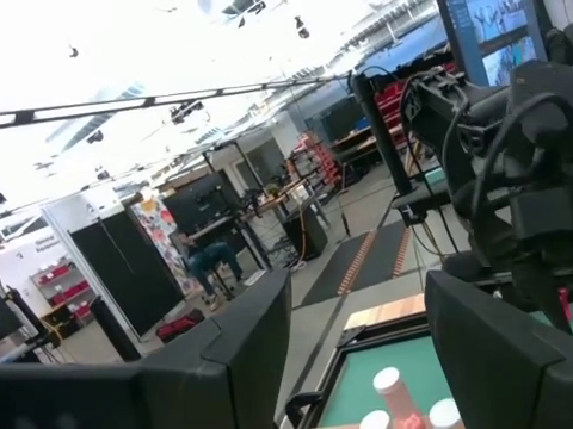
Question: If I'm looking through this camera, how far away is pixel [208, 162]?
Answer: 515.3 centimetres

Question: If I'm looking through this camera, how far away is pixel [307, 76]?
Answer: 531.4 centimetres

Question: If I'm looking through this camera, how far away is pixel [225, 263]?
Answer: 467.6 centimetres

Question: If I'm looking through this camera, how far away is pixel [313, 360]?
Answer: 262.1 centimetres

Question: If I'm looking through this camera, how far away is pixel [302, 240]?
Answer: 467.4 centimetres

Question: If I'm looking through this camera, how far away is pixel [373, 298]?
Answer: 294.2 centimetres

